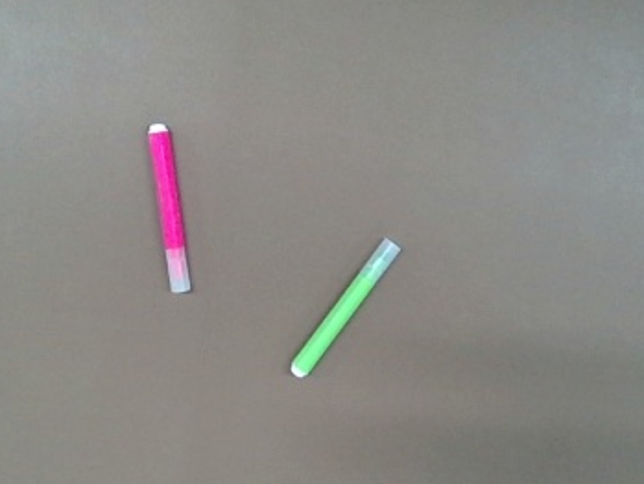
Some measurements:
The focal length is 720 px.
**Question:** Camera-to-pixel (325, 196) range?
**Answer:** 57.0 cm

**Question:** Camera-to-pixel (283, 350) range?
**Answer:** 58.1 cm

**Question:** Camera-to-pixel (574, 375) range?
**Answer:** 60.3 cm

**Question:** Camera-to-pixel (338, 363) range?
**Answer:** 58.6 cm

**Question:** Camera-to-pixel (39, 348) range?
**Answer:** 56.5 cm

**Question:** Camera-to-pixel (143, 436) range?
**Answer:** 58.0 cm

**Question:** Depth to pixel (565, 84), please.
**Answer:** 57.5 cm

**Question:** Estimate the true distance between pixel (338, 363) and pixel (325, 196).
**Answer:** 13.6 cm

